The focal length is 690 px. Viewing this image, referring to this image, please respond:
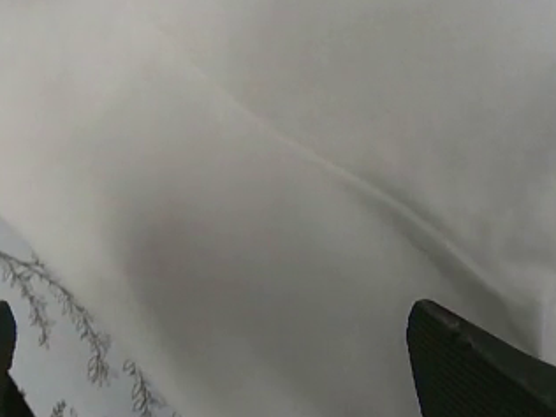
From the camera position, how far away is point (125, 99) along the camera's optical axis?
0.629 ft

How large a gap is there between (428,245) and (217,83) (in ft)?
0.22

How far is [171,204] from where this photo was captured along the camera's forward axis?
189mm

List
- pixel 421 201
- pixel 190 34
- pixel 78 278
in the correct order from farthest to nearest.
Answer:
pixel 78 278 → pixel 190 34 → pixel 421 201

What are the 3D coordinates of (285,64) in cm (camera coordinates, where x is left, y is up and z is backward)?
(-0.2, 3.5, -17.0)

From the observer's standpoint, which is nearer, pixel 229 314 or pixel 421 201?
pixel 421 201

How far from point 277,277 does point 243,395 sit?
3.5 centimetres

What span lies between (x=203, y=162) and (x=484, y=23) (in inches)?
2.99

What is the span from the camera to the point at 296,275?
0.18 metres

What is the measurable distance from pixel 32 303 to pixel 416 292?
0.12 metres

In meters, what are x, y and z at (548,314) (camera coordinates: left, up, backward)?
(-0.057, -0.022, -0.151)

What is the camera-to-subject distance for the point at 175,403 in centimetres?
19.7

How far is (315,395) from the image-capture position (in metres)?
0.18

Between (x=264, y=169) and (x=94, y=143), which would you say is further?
(x=94, y=143)

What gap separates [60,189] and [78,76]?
34 mm

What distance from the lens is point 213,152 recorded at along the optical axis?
0.18m

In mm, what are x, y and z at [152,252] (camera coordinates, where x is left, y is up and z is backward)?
(36, -13, -194)

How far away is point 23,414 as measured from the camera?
22.8 centimetres

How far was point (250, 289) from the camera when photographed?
182 millimetres

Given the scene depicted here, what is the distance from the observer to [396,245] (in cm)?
16.4

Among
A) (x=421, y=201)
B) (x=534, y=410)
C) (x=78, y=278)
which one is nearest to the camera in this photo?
(x=534, y=410)

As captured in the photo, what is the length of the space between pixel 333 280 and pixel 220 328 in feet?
0.12
